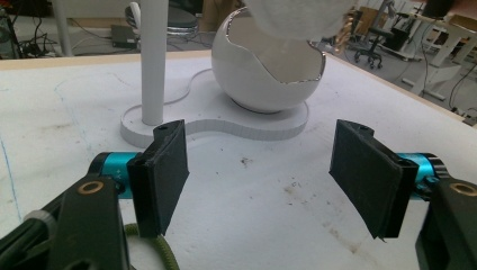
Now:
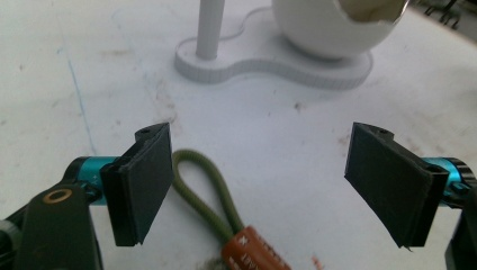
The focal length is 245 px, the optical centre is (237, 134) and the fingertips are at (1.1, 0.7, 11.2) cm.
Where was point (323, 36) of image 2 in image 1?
[259, 94]
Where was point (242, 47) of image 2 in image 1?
[188, 109]
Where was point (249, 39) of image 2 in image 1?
[194, 101]
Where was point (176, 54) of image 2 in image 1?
[121, 123]
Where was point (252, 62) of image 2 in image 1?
[198, 123]
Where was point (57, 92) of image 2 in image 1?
out of view
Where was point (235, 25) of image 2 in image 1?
[181, 87]
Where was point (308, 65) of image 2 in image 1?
[251, 120]
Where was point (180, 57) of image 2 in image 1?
[126, 126]
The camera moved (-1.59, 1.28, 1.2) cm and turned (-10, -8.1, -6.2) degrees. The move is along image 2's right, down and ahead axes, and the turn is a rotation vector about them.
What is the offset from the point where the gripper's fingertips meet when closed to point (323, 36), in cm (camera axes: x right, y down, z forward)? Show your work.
In image 1: (259, 94)
Lens distortion: small
With the camera's turn undone = (259, 94) rotated by (10, 8.1, 6.2) degrees = (303, 52)
Parallax in x = 303 − 323 = -20 px
Pixels from centre = 303 − 237 = 66 px
Depth = (focal length × move right − pixels from centre × move ahead) ÷ parallax = (245 × (-1.59) − 66 × 1.2) ÷ (-20) = (-389.55 − 79.2) ÷ (-20) = -468.75 ÷ (-20) = 23.4 cm
Right of the camera = (x − centre x) × depth ÷ focal length = (323 − 237) × 23.4 ÷ 245 = 8.2 cm
Down from the camera = (y − centre y) × depth ÷ focal length = (36 − 134) × 23.4 ÷ 245 = -9.4 cm
From the fingertips = (right, down, depth) − fingertips = (8.2, -9.4, 23.4) − (1.1, 0.7, 11.2) = (7.1, -10.1, 12.2) cm
Between the fingers? no
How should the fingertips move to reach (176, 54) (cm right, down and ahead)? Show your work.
In image 1: (121, 123)
Lens distortion: small
With the camera's turn undone = (121, 123) rotated by (10, 8.1, 6.2) degrees = (163, 71)
Parallax in y = 71 − 54 = 17 px
Pixels from centre = 71 − 134 = -63 px
Depth = (focal length × move down − pixels from centre × move ahead) ÷ parallax = (245 × 1.28 − (-63) × 1.2) ÷ 17 = (313.6 − (-75.6)) ÷ 17 = 389.2 ÷ 17 = 22.9 cm
Right of the camera = (x − centre x) × depth ÷ focal length = (176 − 237) × 22.9 ÷ 245 = -5.7 cm
Down from the camera = (y − centre y) × depth ÷ focal length = (54 − 134) × 22.9 ÷ 245 = -7.5 cm
From the fingertips = (right, down, depth) − fingertips = (-5.7, -7.5, 22.9) − (1.1, 0.7, 11.2) = (-6.8, -8.2, 11.7) cm
Between the fingers? no
